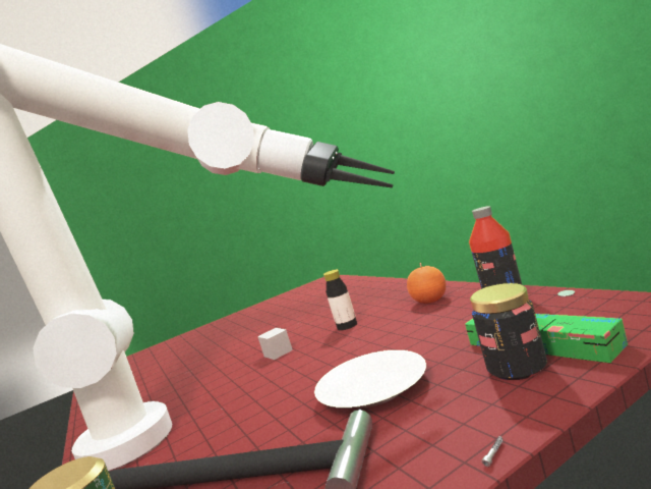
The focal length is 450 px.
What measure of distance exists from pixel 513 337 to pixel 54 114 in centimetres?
65.8

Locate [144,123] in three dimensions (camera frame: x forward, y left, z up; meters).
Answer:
(0.655, 0.261, 0.174)

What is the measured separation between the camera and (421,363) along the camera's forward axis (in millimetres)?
593

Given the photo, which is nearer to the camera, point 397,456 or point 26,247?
point 397,456

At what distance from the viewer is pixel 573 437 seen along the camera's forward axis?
1.371 ft

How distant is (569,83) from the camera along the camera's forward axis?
2.407 metres

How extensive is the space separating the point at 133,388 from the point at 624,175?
8.566 ft

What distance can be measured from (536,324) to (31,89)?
0.697 meters

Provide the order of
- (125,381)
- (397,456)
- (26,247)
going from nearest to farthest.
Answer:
(397,456), (26,247), (125,381)

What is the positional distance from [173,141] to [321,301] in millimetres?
618

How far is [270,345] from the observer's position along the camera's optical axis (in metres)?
0.833

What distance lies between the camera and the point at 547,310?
2.248ft

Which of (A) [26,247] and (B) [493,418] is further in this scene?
(A) [26,247]

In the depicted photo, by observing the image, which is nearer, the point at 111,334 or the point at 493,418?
the point at 493,418

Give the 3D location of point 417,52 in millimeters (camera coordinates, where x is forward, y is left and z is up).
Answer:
(2715, -552, 1150)

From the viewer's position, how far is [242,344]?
995mm

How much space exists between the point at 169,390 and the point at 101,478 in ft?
1.832

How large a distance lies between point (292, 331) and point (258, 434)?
40.9 cm

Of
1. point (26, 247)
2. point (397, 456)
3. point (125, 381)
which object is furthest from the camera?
point (125, 381)

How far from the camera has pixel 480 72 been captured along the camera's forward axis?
101.85 inches

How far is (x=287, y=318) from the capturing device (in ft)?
3.624

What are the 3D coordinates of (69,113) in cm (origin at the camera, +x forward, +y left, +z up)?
(62.4, 35.2, 18.0)

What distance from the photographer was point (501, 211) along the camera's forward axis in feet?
8.907
